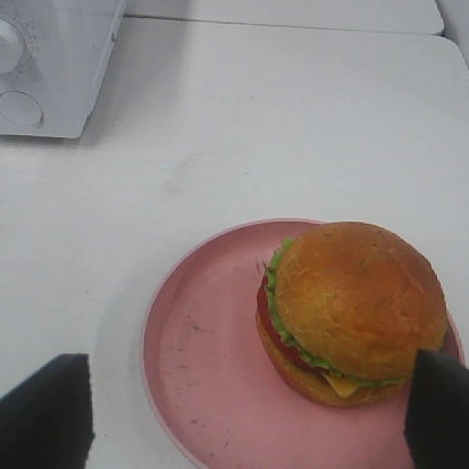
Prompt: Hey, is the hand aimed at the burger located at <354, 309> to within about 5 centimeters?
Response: no

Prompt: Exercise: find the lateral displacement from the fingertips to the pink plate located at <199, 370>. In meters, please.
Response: left 0.030 meters

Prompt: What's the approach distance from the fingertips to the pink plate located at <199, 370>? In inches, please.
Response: 9.0 inches

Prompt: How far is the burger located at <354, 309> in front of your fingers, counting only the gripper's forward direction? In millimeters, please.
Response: 174 millimeters

